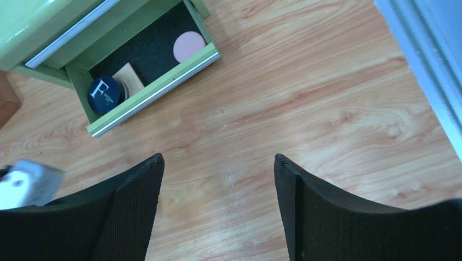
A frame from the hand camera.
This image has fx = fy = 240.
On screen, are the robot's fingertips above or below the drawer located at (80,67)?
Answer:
below
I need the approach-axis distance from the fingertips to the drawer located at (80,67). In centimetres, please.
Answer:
27.9
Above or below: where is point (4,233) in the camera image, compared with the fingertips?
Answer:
below
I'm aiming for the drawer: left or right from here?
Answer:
left
